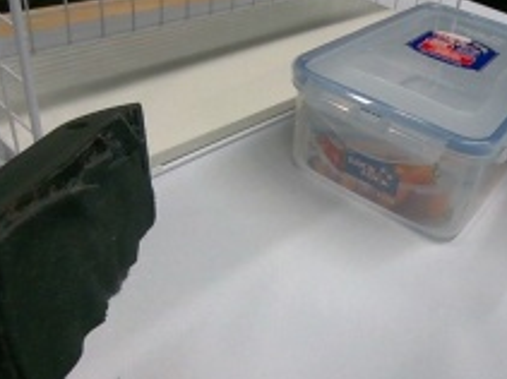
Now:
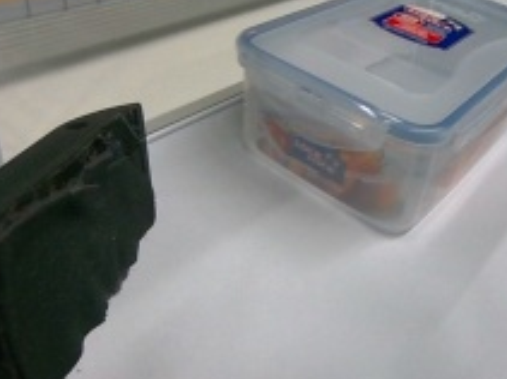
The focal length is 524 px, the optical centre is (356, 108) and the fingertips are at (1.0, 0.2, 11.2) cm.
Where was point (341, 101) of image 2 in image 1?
[400, 120]
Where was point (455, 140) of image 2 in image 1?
[502, 152]
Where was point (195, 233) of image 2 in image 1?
[247, 240]
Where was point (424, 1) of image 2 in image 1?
[446, 25]
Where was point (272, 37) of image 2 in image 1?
[324, 61]
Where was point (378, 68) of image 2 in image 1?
[424, 89]
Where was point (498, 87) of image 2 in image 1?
out of view
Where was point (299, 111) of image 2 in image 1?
[356, 129]
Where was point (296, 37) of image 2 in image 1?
[344, 61]
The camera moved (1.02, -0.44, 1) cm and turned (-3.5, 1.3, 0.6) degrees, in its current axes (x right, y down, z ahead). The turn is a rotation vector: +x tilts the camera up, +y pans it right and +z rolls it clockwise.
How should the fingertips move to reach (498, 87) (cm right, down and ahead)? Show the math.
Match in image 1: out of view, so can't triangulate
Depth by eye ~ 26.5 cm
Right of the camera = (x - centre x) * depth / focal length = (498 - 356) * 26.5 / 524 = 7.2 cm
Down from the camera = (y - centre y) * depth / focal length = (87 - 108) * 26.5 / 524 = -1.1 cm
Offset = (right, down, depth) - fingertips = (7.2, -1.1, 26.5) - (1.0, 0.2, 11.2) = (6.2, -1.3, 15.3) cm
Is that point where the fingertips would close? no
